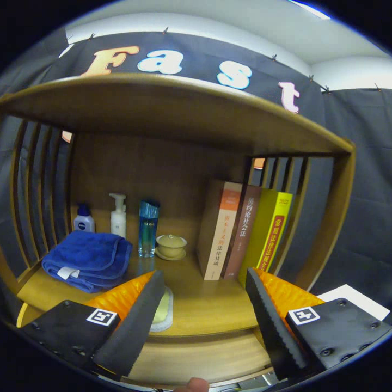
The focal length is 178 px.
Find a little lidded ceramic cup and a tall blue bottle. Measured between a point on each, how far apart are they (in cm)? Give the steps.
Little lidded ceramic cup: pixel (171, 246), depth ≈ 45.4 cm
Tall blue bottle: pixel (147, 228), depth ≈ 45.9 cm
Offset across the image ≈ 8.2 cm
Depth offset = 45.9 − 45.4 = 0.5 cm
Distance = √(offset across the image² + depth offset²) = √(8.2² + 0.5²) = 8.2 cm
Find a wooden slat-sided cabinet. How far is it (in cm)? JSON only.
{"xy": [155, 109], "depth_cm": 22.0}
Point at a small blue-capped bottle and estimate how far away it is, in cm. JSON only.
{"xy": [83, 218], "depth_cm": 42.0}
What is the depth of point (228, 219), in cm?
37.9
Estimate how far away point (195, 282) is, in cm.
39.2
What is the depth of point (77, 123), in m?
0.280
